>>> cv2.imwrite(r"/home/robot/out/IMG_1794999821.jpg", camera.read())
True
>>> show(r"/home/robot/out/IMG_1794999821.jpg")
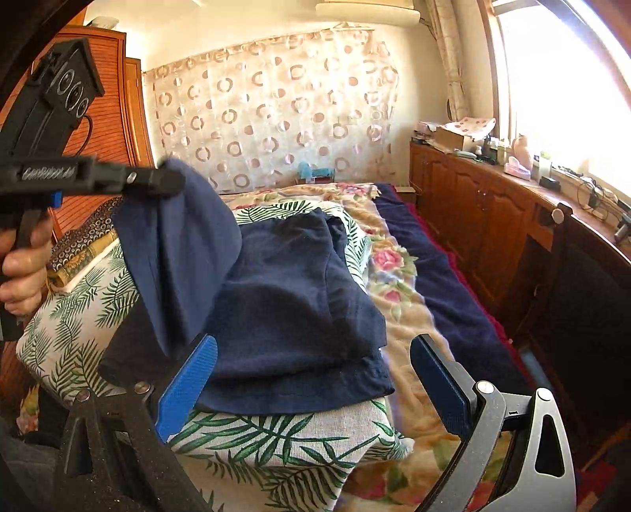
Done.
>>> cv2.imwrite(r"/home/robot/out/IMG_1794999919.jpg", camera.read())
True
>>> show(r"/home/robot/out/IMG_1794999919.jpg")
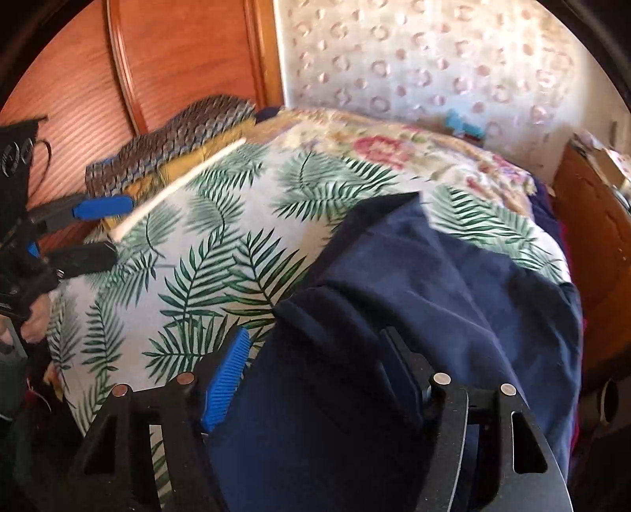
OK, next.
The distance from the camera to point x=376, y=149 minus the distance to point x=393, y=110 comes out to -22.6 in.
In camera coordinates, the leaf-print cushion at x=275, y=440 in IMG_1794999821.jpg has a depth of 6.2 in.
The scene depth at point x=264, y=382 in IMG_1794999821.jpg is 7.7 in.
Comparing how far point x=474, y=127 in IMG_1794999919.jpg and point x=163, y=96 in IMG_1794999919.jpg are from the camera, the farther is point x=474, y=127 in IMG_1794999919.jpg.
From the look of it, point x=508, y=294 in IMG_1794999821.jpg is 38.4 in from the camera.
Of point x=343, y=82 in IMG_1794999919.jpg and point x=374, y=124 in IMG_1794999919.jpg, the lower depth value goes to point x=374, y=124 in IMG_1794999919.jpg.
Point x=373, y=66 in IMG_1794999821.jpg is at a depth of 59.0 in.
